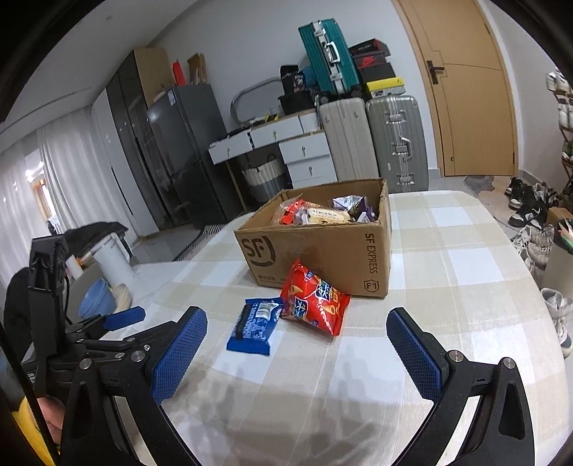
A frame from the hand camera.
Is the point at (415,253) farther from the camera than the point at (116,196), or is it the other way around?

the point at (116,196)

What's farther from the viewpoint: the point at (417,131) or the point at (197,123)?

the point at (197,123)

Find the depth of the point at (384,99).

1.32 meters

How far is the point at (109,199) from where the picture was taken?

2.65 meters

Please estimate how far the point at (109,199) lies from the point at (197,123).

2.26 meters

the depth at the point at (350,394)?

0.18 meters

